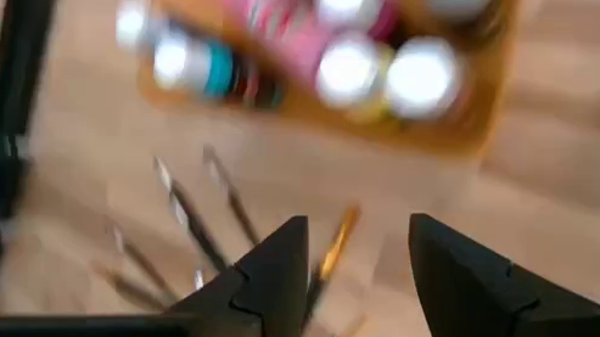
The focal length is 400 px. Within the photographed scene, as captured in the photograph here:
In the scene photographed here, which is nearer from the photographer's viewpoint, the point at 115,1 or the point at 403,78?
the point at 403,78

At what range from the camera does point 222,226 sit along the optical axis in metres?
0.34

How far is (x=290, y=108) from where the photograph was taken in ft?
1.01

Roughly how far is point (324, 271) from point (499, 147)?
14.6 cm

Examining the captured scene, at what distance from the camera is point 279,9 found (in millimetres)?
256

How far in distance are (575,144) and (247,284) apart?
8.69 inches

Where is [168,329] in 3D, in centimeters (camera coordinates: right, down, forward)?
(-1.2, 1.4, 3.6)

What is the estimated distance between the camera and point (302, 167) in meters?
0.30

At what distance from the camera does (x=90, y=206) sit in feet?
1.44

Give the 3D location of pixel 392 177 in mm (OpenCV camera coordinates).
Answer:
(63, 6, 266)

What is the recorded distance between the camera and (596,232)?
0.674 ft

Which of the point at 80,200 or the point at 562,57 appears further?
the point at 80,200

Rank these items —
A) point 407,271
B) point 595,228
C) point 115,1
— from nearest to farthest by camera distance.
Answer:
point 595,228
point 407,271
point 115,1

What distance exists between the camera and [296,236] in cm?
8.9

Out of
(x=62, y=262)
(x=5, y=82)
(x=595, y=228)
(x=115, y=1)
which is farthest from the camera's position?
(x=5, y=82)

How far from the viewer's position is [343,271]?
283mm

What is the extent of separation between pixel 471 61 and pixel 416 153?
0.07 m

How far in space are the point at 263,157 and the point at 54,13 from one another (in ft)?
1.17

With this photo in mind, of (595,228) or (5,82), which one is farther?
(5,82)

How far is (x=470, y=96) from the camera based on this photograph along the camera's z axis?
0.776ft

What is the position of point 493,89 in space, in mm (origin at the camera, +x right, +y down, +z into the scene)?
(119, -48, 232)

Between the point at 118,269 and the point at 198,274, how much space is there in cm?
11.0
